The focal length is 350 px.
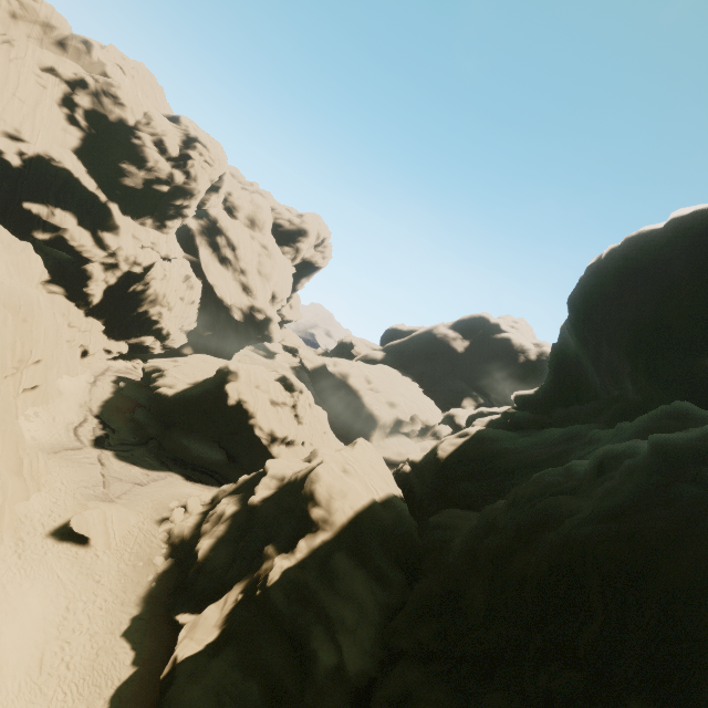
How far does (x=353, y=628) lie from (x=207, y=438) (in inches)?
1113

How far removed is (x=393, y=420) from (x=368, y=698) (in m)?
56.9

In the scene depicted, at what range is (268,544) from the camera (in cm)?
2309

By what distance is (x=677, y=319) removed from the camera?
27.7 metres

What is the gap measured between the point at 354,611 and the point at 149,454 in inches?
1077

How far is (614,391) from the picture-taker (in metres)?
34.9

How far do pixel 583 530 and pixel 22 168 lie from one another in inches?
2489

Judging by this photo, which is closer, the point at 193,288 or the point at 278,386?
the point at 278,386

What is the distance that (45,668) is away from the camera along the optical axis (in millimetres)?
16891

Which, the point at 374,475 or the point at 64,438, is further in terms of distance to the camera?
the point at 64,438

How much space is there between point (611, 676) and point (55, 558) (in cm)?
2862

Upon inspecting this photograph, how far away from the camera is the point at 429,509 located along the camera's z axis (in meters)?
31.3

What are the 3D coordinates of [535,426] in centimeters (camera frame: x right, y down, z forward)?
(2056, 819, 4000)

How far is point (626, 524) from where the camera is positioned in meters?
10.4

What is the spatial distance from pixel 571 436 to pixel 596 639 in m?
23.1

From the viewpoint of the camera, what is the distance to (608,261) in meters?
34.5

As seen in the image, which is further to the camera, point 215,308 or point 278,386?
point 215,308

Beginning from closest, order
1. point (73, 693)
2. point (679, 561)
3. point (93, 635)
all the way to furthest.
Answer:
point (679, 561) → point (73, 693) → point (93, 635)

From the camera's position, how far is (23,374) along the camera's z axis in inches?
1235

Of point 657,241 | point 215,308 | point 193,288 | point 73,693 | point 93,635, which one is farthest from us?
point 215,308

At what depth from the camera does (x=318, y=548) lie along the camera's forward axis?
21.8 meters

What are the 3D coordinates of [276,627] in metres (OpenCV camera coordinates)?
(-4.01, 14.08, 18.20)

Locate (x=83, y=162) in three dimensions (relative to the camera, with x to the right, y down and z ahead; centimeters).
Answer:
(-3636, -2580, 4759)
